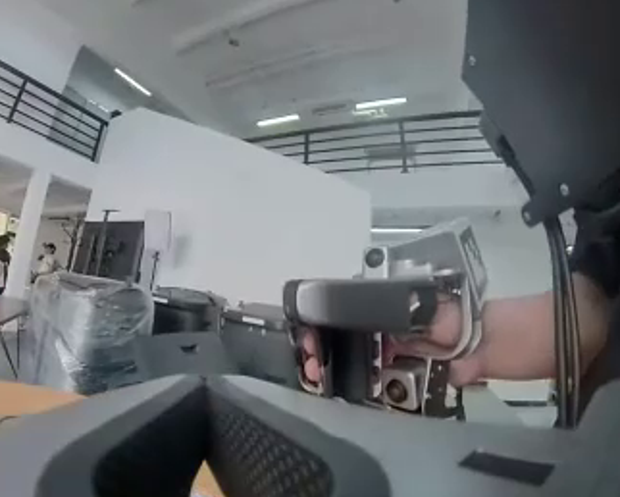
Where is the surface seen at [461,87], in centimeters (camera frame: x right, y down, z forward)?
(412.9, -393.3, 702.7)

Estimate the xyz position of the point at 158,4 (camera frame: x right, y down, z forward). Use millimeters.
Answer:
(-2857, -5367, 4453)

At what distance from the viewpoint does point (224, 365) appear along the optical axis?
144.4 cm

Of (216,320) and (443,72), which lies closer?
(216,320)

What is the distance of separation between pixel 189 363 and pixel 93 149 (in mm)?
5390

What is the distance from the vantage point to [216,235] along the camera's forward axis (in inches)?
130.84

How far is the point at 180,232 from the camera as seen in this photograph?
137.33 inches

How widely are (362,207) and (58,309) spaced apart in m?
2.697

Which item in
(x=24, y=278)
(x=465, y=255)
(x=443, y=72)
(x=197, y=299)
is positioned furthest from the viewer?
(x=443, y=72)

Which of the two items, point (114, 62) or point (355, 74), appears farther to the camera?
point (355, 74)

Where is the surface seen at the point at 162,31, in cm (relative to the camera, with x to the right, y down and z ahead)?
(-315.1, -526.7, 521.9)

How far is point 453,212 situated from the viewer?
4614 mm

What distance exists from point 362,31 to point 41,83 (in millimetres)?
6624

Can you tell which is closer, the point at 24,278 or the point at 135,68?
the point at 24,278

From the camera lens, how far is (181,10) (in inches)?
186.07

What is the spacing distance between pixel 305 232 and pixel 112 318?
205.6 cm

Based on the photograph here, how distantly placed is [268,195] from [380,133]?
9.344 feet

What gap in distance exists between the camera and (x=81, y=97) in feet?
17.032

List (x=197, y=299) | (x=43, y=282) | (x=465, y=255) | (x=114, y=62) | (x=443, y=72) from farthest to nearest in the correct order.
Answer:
1. (x=443, y=72)
2. (x=114, y=62)
3. (x=197, y=299)
4. (x=43, y=282)
5. (x=465, y=255)

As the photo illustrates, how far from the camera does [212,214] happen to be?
11.115 ft

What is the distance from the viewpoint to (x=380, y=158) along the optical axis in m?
4.970

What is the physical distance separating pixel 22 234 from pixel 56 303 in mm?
3583

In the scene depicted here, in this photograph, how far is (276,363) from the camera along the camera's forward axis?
1.861 meters
